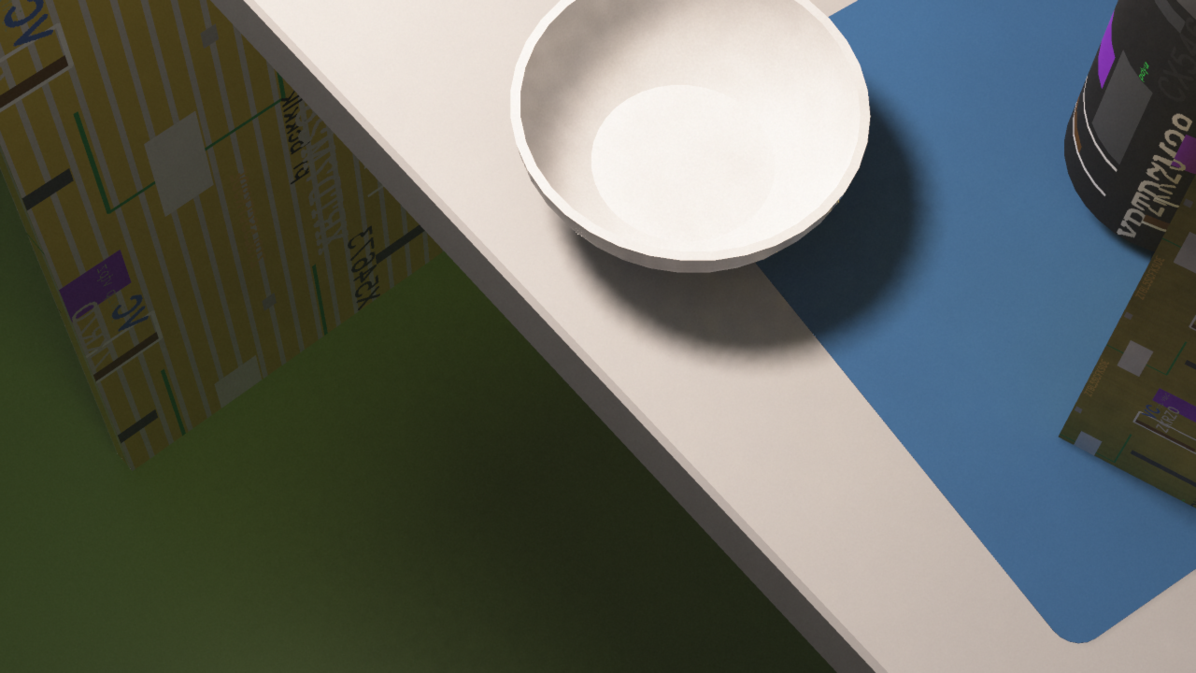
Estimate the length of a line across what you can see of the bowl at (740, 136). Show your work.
True size ≈ 10.6 cm
Edges: (515, 136), (867, 136)
Size in the image = 867 - 515 = 352 px
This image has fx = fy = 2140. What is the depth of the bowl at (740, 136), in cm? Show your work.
Depth = focal length · true size / size in the image = 2140 · 10.6 / 352 = 64.4 cm
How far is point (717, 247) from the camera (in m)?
0.660
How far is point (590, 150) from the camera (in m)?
0.678
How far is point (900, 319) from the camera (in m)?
0.658
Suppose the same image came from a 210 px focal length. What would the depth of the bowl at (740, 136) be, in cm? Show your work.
Depth = focal length · true size / size in the image = 210 · 10.6 / 352 = 6.3 cm
